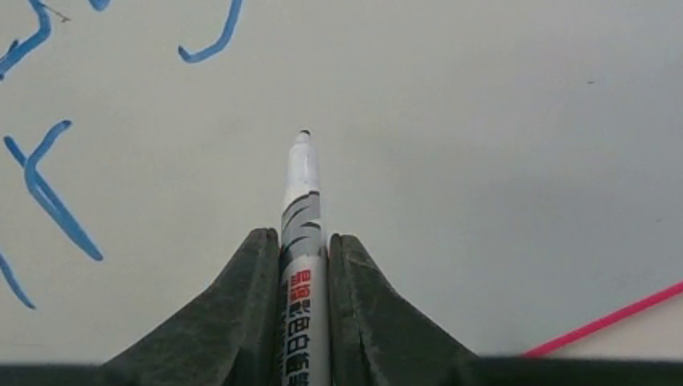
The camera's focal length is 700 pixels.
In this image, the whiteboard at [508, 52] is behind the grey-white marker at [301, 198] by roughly 0.11 m.
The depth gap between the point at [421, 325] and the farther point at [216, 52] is 0.14 m.
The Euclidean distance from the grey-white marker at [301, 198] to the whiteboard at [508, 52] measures 0.14 m.
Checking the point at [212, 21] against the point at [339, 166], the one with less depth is the point at [212, 21].
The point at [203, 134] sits 0.25 m from the camera.
